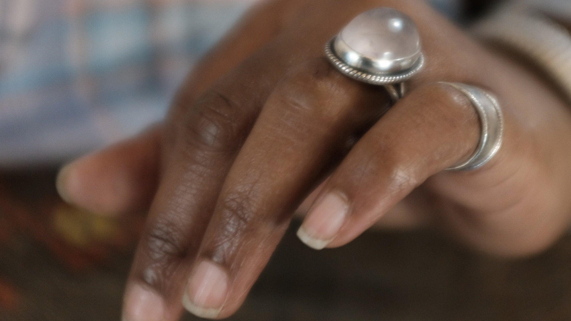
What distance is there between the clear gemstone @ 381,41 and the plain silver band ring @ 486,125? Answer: around 2.6 centimetres
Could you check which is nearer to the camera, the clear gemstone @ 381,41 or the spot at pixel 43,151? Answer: the clear gemstone @ 381,41
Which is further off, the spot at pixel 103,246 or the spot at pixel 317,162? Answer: the spot at pixel 103,246
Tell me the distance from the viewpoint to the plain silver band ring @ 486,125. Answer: around 16.9 centimetres
